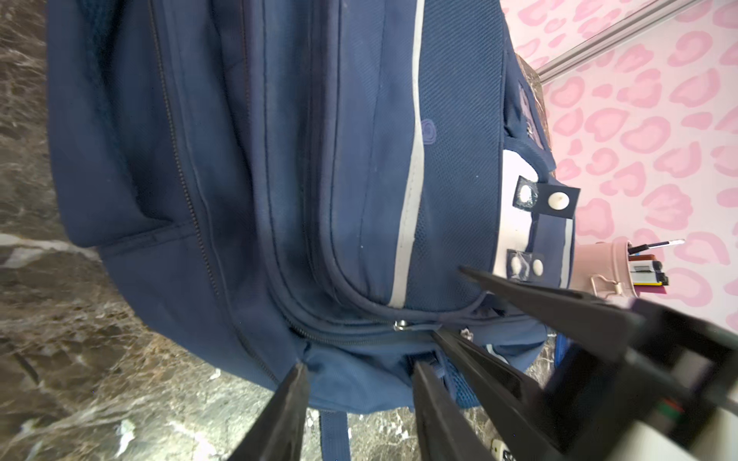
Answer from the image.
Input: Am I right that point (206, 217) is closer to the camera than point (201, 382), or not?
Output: Yes
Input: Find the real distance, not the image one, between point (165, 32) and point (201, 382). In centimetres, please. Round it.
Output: Estimated: 17 cm.
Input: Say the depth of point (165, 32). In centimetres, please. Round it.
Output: I'd say 9 cm.
